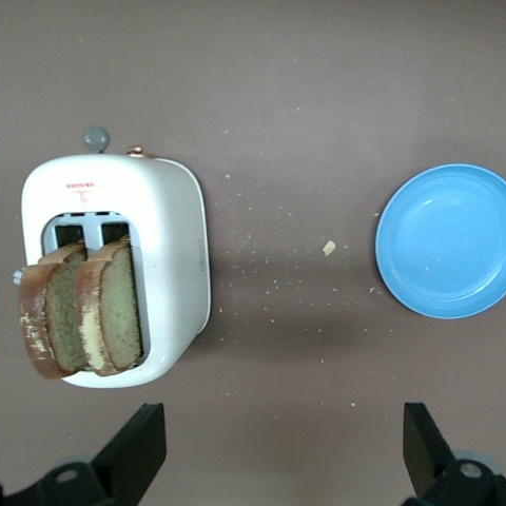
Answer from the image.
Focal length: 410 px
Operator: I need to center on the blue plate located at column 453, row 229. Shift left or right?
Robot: To line up with the blue plate located at column 453, row 229, the gripper must shift right.
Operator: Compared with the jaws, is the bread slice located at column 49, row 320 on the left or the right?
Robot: The bread slice located at column 49, row 320 lies to the gripper's left.
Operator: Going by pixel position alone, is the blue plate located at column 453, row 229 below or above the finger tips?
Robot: In the photo, the blue plate located at column 453, row 229 is above the finger tips.
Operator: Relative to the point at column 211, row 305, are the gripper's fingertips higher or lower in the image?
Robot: In the image, the gripper's fingertips appear lower than the point at column 211, row 305.
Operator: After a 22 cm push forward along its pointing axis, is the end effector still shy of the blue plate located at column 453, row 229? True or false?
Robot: True
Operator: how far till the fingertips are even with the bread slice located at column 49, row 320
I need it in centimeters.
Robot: Counting only the direction the gripper points, the bread slice located at column 49, row 320 is ahead of the jaw tips by 14.9 cm.
